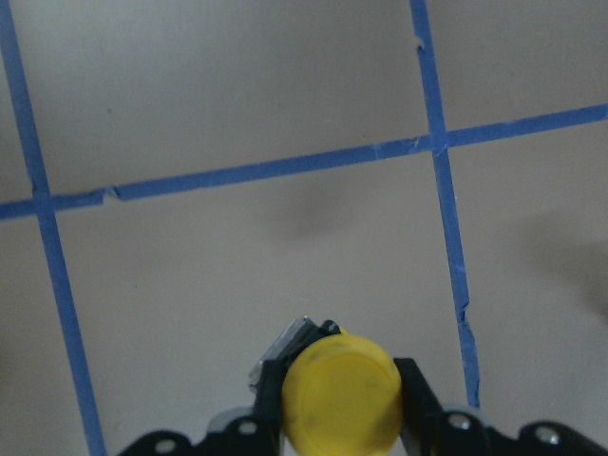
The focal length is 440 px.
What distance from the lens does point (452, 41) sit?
0.898ft

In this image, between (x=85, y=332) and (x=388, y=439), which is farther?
(x=85, y=332)

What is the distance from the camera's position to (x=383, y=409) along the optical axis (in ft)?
0.438

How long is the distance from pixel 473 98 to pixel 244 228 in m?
0.166

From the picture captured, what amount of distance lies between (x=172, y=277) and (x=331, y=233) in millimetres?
104

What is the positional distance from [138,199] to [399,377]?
7.83 inches

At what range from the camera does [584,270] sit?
0.289 meters

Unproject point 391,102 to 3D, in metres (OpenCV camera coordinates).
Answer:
(0.054, -0.080, 0.275)

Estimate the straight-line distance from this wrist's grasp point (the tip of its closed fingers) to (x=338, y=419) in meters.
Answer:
0.028

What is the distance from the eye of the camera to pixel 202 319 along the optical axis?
0.281 m

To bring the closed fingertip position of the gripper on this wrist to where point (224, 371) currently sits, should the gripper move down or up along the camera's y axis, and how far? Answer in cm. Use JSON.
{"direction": "down", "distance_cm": 3.4}

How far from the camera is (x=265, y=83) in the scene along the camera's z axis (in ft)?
0.887

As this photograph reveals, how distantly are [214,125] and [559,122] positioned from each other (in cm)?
21.8

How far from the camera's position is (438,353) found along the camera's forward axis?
0.290 m

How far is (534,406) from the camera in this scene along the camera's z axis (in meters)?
0.296

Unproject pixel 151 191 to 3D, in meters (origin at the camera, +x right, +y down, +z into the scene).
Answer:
(-0.095, -0.024, 0.272)

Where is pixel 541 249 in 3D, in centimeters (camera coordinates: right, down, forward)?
(15.5, 1.3, 28.7)

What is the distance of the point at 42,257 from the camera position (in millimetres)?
273

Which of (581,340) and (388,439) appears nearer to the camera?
(388,439)

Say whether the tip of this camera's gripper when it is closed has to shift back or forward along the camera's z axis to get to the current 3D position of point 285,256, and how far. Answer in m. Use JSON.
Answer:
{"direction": "forward", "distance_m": 0.120}

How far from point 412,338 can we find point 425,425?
176 millimetres

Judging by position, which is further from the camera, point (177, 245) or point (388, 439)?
point (177, 245)

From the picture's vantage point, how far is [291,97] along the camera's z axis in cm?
27.2

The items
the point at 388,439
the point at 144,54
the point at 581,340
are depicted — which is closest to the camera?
the point at 388,439

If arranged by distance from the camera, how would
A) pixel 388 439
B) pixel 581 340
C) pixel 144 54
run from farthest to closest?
1. pixel 581 340
2. pixel 144 54
3. pixel 388 439

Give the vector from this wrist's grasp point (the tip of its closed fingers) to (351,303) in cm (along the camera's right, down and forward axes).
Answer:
(1.8, -1.0, 12.4)

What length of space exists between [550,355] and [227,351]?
21.4 cm
